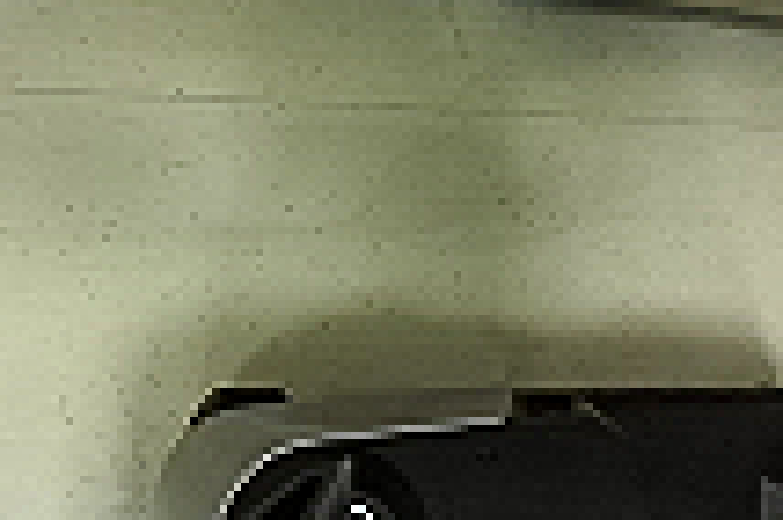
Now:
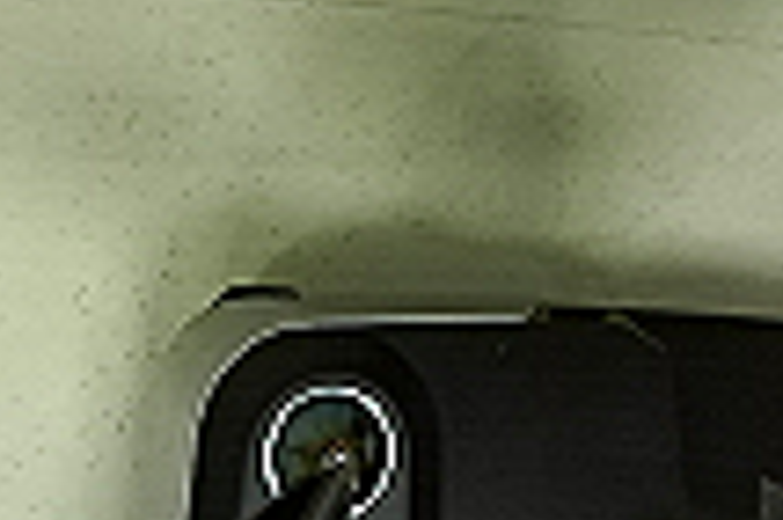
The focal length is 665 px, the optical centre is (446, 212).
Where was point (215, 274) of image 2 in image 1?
[198, 376]
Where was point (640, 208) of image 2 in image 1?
[595, 281]
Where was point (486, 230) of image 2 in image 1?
[454, 313]
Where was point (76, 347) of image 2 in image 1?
[60, 459]
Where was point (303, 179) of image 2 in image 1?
[279, 275]
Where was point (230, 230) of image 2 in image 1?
[210, 330]
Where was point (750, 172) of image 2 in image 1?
[693, 240]
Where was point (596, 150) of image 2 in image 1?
[552, 229]
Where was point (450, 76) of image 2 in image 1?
[413, 168]
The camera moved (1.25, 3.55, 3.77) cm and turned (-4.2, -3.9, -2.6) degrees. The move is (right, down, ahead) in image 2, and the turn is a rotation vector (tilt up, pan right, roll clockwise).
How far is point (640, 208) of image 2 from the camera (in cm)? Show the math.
Same point in image 1: (595, 281)
Lens distortion: small
Without the rotation = (595, 281) rotated by (4.2, 3.9, 2.6) degrees = (640, 241)
Shift in y = 241 − 208 = 33 px
Pixels from centre = 241 − 212 = 29 px
Depth = (focal length × move down − pixels from centre × move ahead) / shift = (665 × 3.55 − 29 × 3.77) / 33 = (2360.75 − 109.33) / 33 = 2251.42 / 33 = 68.2 cm
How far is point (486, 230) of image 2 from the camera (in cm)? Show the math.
Same point in image 1: (454, 313)
Lens distortion: small
Without the rotation = (454, 313) rotated by (4.2, 3.9, 2.6) degrees = (496, 265)
Shift in y = 265 − 230 = 35 px
Pixels from centre = 265 − 212 = 53 px
Depth = (focal length × move down − pixels from centre × move ahead) / shift = (665 × 3.55 − 53 × 3.77) / 35 = (2360.75 − 199.81) / 35 = 2160.94 / 35 = 61.7 cm
